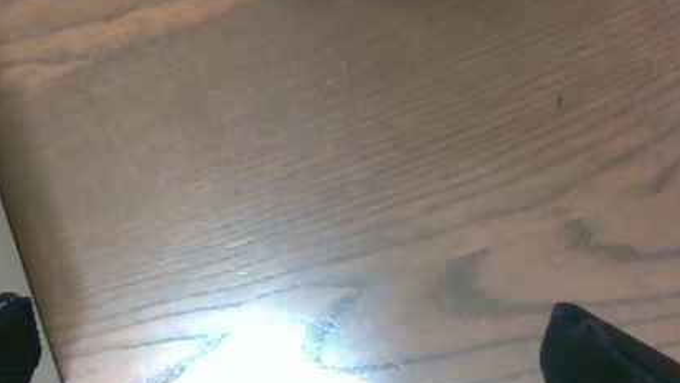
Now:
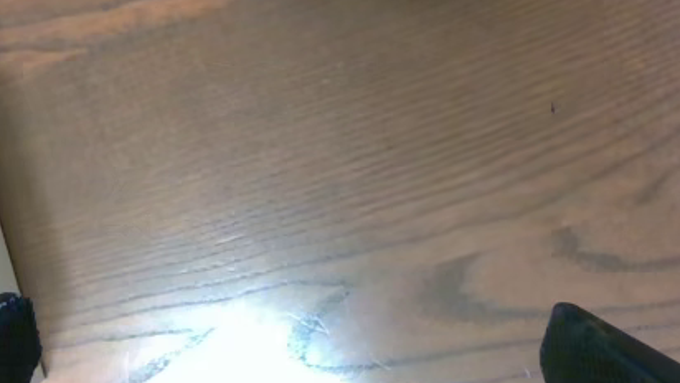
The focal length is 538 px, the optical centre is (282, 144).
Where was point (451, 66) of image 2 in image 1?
[454, 62]
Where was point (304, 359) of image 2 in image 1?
[319, 360]
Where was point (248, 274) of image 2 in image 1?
[260, 278]
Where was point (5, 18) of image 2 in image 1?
[11, 34]
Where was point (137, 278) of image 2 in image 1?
[150, 285]
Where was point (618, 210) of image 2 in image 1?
[630, 199]
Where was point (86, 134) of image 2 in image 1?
[94, 145]
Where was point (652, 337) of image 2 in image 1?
[671, 327]
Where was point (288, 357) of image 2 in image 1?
[302, 359]
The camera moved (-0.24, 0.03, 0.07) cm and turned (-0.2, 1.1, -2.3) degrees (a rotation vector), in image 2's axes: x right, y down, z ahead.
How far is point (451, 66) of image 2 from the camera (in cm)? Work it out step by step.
Match in image 1: (454, 62)
Lens distortion: small
Corrected for the turn = (454, 62) rotated by (0.2, -1.1, 2.3) degrees = (446, 67)
Parallax in x = 446 - 451 = -5 px, too small to triangulate
Estimated depth ≈ 31.3 cm
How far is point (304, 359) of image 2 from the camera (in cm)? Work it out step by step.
Match in image 1: (319, 360)
Lens distortion: small
Corrected for the turn = (319, 360) rotated by (0.2, -1.1, 2.3) degrees = (300, 359)
Parallax in x = 300 - 304 = -4 px, too small to triangulate
Estimated depth ≈ 31.9 cm
